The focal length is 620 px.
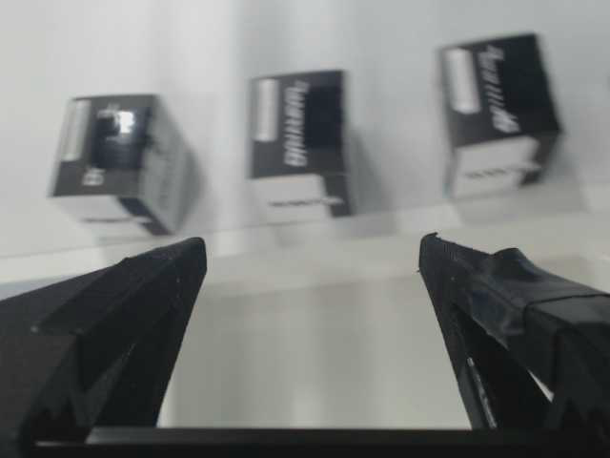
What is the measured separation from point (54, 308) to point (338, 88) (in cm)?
23.1

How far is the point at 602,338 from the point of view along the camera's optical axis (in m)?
0.08

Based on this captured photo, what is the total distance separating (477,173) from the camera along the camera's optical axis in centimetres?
30.6

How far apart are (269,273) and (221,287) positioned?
0.144 ft

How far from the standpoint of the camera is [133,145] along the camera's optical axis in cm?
30.9

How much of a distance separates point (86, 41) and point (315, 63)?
15.7 centimetres

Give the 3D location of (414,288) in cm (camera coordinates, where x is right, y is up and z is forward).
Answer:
(7.2, -3.2, 39.6)

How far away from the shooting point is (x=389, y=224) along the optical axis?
0.33 m

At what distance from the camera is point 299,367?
389mm

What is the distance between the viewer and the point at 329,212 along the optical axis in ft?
1.07

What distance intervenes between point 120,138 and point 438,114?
0.572 ft

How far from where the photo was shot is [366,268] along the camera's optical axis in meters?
0.39

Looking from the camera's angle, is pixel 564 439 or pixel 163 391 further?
pixel 163 391

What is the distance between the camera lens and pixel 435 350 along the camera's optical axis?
38.0cm

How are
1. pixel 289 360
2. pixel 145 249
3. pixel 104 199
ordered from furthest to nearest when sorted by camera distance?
pixel 289 360, pixel 145 249, pixel 104 199

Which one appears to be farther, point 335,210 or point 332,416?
point 332,416

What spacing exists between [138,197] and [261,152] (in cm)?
6.4

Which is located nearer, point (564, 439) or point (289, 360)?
point (564, 439)

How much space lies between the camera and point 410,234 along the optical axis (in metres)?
0.33

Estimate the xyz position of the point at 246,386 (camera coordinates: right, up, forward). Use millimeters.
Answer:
(-34, -94, 389)

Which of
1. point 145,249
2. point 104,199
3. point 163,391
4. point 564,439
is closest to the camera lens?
point 564,439

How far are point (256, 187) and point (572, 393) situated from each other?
0.23m

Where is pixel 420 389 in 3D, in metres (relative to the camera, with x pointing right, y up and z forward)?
(0.072, -0.091, 0.373)
